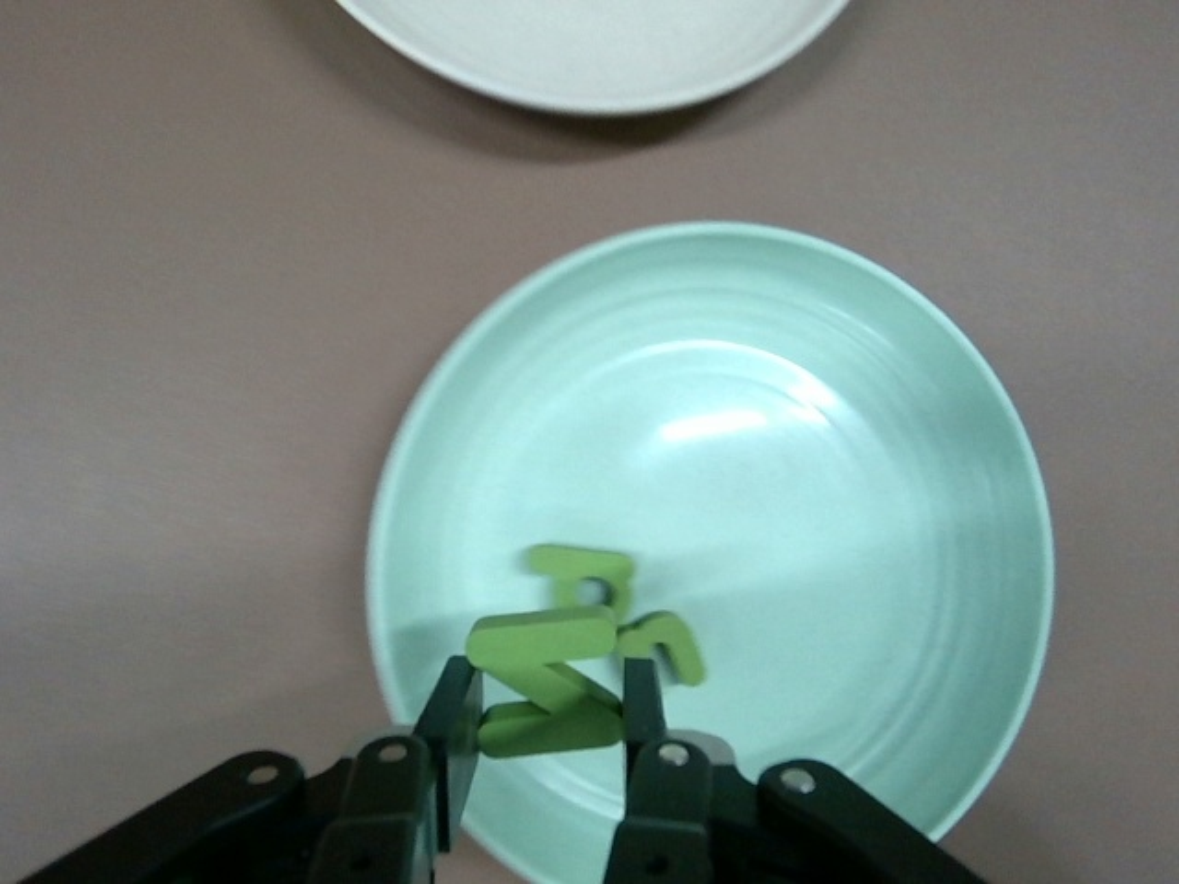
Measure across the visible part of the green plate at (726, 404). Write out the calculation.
True span ~ 19.2 cm
Edges: (401, 432), (1050, 576)
Span in pixels = sqrt((1050 - 401)**2 + (576 - 432)**2) = 665 px
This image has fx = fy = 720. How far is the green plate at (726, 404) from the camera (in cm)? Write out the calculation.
Depth = focal length * true span / span in pixels = 720 * 19.2 / 665 = 20.8 cm
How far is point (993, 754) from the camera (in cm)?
20.6
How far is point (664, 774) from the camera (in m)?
0.114
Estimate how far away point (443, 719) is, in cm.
13.5
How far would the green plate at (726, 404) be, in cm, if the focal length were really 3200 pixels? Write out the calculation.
Depth = focal length * true span / span in pixels = 3200 * 19.2 / 665 = 92.4 cm
